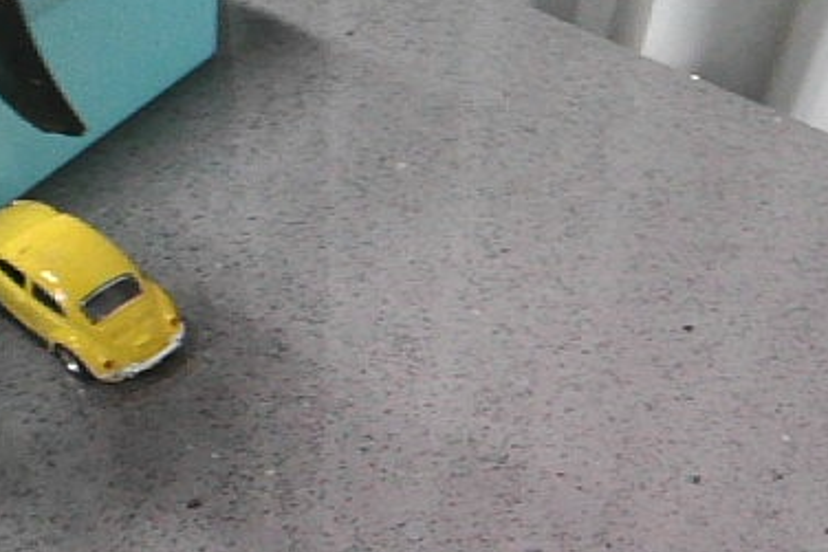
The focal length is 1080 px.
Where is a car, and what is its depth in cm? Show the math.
Location: (38, 260)
Opposite edges: (32, 330), (107, 240)
Size in pixels = sqrt((107 - 32)^2 + (330 - 240)^2) = 117 px
True size ≈ 4.6 cm
Depth = focal length * true size / size in pixels = 1080 * 4.6 / 117 = 42.5 cm
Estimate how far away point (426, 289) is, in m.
0.511
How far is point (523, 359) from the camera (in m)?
0.491
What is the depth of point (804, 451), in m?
0.481
